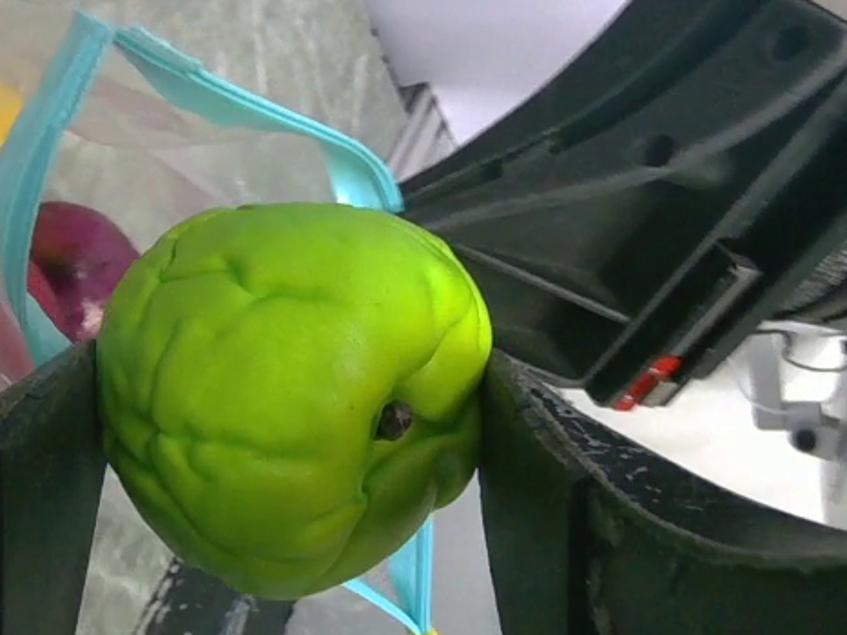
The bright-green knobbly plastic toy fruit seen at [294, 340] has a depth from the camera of 108 millimeters.
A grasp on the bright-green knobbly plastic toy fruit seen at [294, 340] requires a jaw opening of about 58 millimeters.
